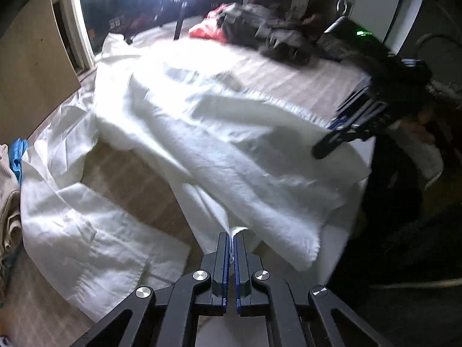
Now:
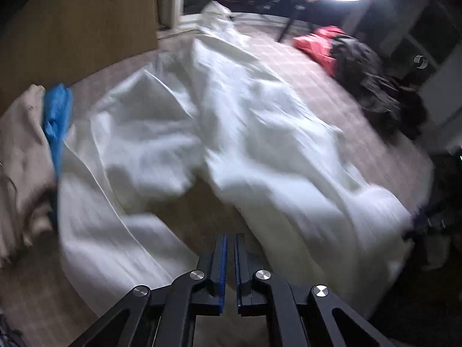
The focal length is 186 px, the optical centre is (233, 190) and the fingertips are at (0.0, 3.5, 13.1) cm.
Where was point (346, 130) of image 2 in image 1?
[242, 73]
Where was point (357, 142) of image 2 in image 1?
[258, 76]
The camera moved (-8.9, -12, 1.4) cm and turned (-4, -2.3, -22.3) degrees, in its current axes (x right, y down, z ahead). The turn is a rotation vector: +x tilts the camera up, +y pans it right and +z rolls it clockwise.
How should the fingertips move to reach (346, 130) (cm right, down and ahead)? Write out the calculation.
Same point in image 1: (242, 73)
Lens distortion: too large to triangulate
Depth ≈ 24.8 cm
Right of the camera ≈ 18.2 cm
Down from the camera ≈ -9.6 cm
Offset = (right, down, depth) - fingertips = (18.2, -9.6, 24.8) - (0.0, 3.5, 13.1) = (18.2, -13.1, 11.7) cm
Would the fingertips close on that exact spot? no
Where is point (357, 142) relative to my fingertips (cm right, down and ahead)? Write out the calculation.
Same point in image 1: (258, 76)
Lens distortion: too large to triangulate
Depth ≈ 24.6 cm
Right of the camera ≈ 20.3 cm
Down from the camera ≈ -7.8 cm
Offset = (right, down, depth) - fingertips = (20.3, -7.8, 24.6) - (0.0, 3.5, 13.1) = (20.3, -11.3, 11.5) cm
Would the fingertips close on that exact spot? no
